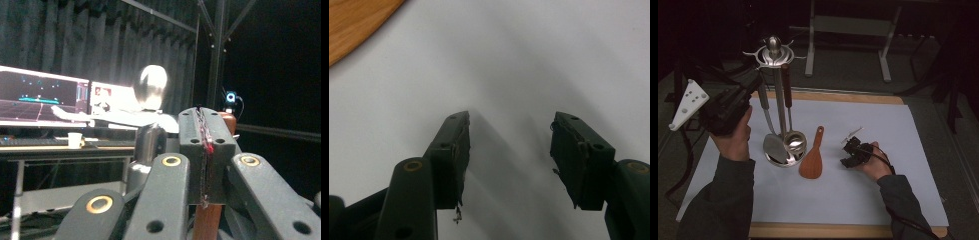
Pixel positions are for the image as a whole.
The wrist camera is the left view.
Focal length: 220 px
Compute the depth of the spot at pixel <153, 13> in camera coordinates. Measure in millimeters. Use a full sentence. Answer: The range from the camera to the spot at pixel <153, 13> is 2237 mm.
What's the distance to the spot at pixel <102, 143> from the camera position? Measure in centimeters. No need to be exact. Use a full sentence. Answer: The distance from the camera to the spot at pixel <102, 143> is 148 cm.
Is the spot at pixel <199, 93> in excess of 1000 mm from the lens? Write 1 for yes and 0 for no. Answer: 1
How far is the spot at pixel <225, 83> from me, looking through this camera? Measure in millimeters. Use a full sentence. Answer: The spot at pixel <225, 83> is at a depth of 1563 mm.
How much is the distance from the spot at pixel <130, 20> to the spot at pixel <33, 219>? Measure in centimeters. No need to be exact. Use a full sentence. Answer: Measured point to point, the spot at pixel <130, 20> and the spot at pixel <33, 219> are 198 cm apart.
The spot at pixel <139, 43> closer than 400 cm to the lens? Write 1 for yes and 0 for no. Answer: 1
